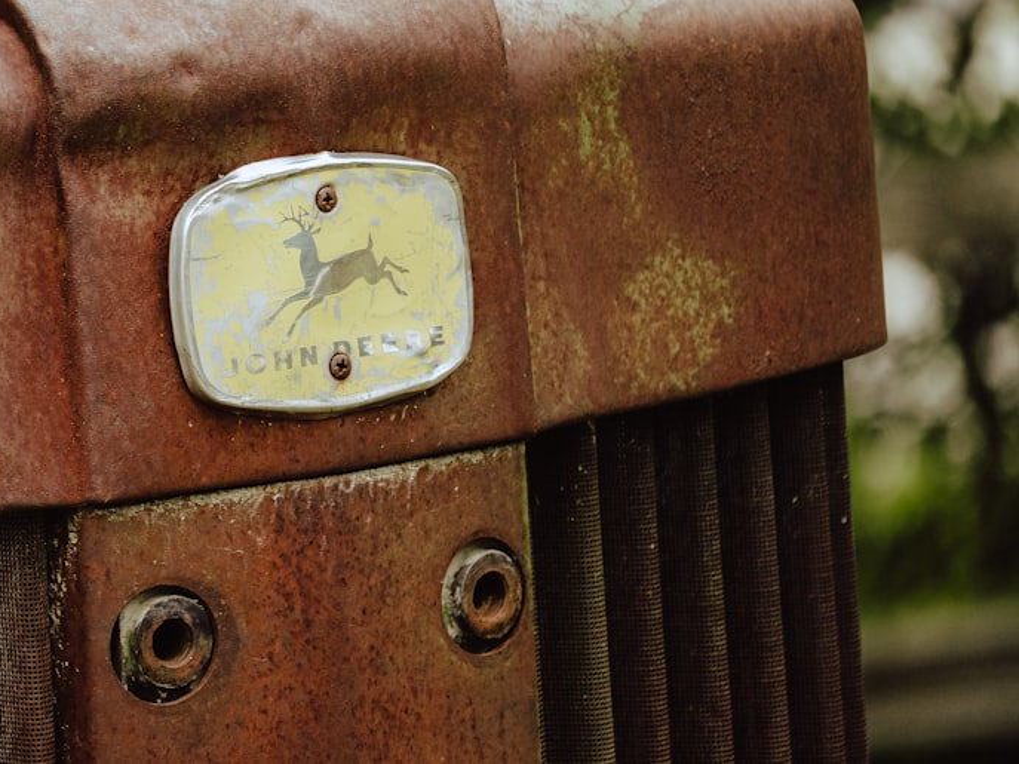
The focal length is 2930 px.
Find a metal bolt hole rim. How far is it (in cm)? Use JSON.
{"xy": [482, 595], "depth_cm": 115.1}
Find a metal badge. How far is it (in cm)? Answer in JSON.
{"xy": [321, 284], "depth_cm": 109.2}
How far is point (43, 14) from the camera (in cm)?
106.4
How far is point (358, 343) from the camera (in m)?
1.10
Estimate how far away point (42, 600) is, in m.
1.08
